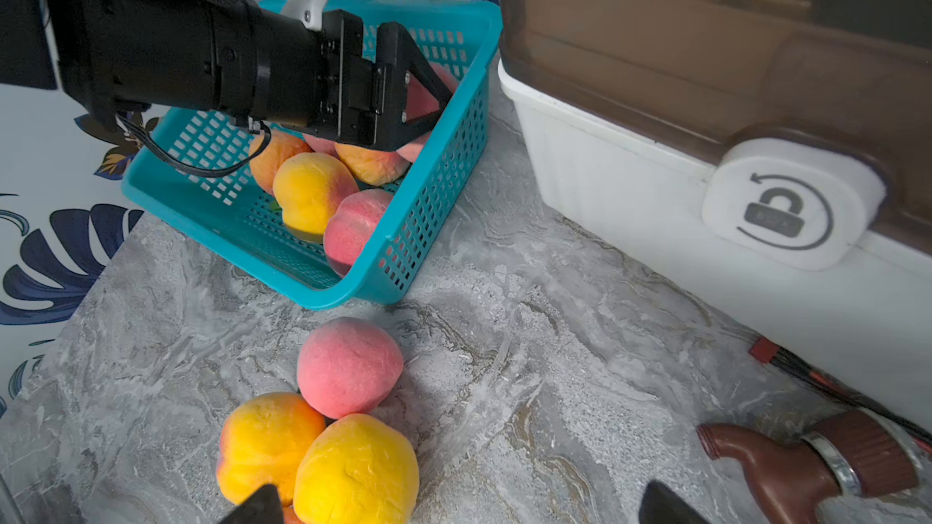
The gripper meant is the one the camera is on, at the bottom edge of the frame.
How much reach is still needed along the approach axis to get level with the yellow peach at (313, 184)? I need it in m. ~0.278 meters
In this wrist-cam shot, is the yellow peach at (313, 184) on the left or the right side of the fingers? left
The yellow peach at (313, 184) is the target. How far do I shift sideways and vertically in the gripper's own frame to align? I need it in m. 0.142 meters to the left and 0.026 meters up
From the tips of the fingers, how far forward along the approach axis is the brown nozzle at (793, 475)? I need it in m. ~0.074 meters
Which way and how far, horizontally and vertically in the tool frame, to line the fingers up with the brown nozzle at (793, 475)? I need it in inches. 6.9 inches to the right and 3.1 inches down
